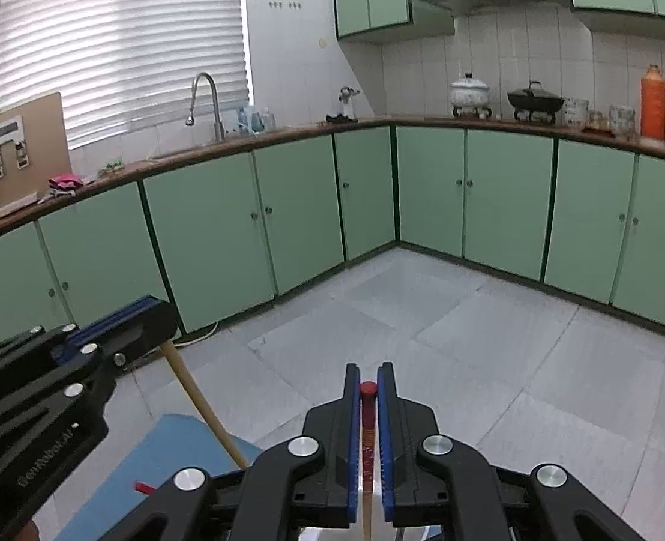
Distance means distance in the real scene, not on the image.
Q1. The point at (590, 119) to the point at (456, 232), how far? No need to be exact. Spell it out.
A1. Ninety-three centimetres

Q2. The point at (233, 218) to the point at (137, 95), how far? No need to be exact. Spell it out.
A2. Eighty-seven centimetres

Q3. The point at (227, 293) to the point at (292, 21), how far? No need to be exact. Spell it out.
A3. One hundred sixty-six centimetres

Q4. What's the camera depth reading for the point at (590, 119)? No need to be exact. Spell it out.
A4. One hundred twenty-three centimetres

Q5. What depth does the camera see the point at (234, 144) at? No need to be exact. Spell it out.
A5. One hundred forty-three centimetres

Q6. Range to the point at (137, 95)? No need to be exact. Spell it out.
A6. One hundred fifty-one centimetres

Q7. Verify: the point at (456, 232) has smaller depth from the camera than the point at (227, 293). Yes or no?
A7. No

Q8. Need to know if the point at (292, 21) is further from the camera than the point at (233, 218). Yes or no?
A8. Yes

